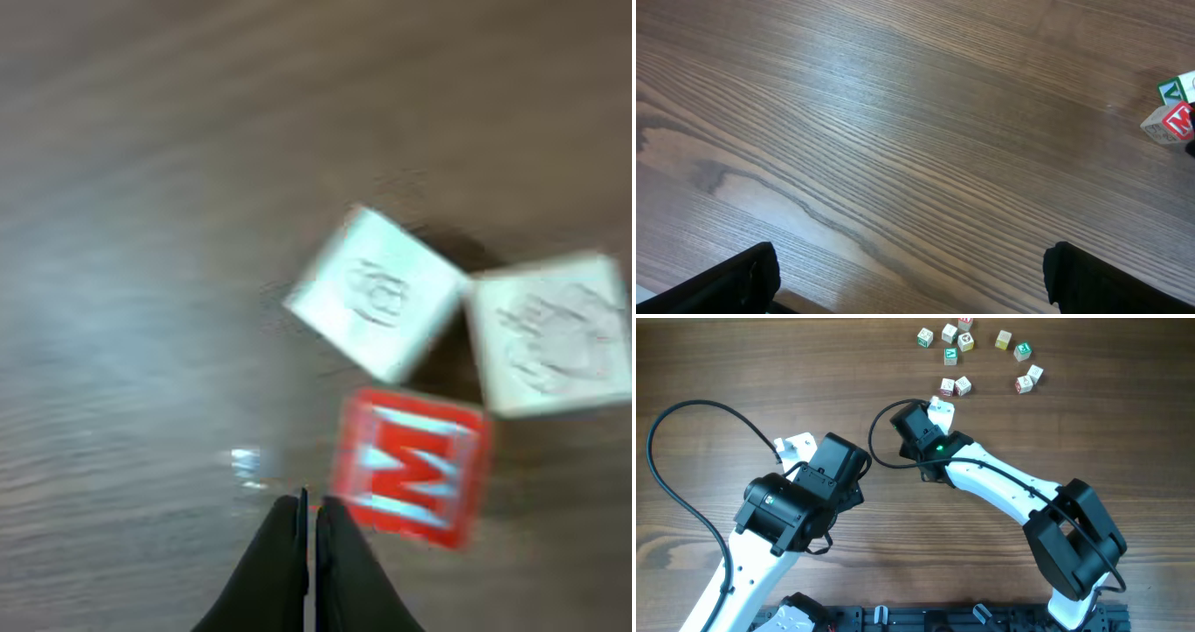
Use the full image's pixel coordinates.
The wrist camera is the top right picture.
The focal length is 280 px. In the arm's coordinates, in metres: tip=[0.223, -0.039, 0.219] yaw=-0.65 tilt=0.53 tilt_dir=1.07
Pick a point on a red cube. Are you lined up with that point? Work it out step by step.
Red cube: pixel (1176, 122)
Going straight down, the gripper lands at: (934, 200)
Offset right in the image ≈ 0.238 m
Offset up in the image ≈ 0.082 m
Image right, in the arm's axes = (cos(yaw), sin(yaw)) = (cos(-0.65), sin(-0.65)) = (0.796, -0.605)
Image up, in the arm's axes = (-sin(yaw), cos(yaw)) = (0.605, 0.796)
Move = offset right · image right + offset up · image up = 0.238 · (0.796, -0.605) + 0.082 · (0.605, 0.796) = (0.239, -0.079) m
New position = tip + move = (0.223, -0.039) + (0.239, -0.079) = (0.462, -0.118) m
Length of the move = √(0.239² + (-0.079)²) = 0.252 m
Lined up (within 0.02 m)? 0.252 ≥ 0.02, so no
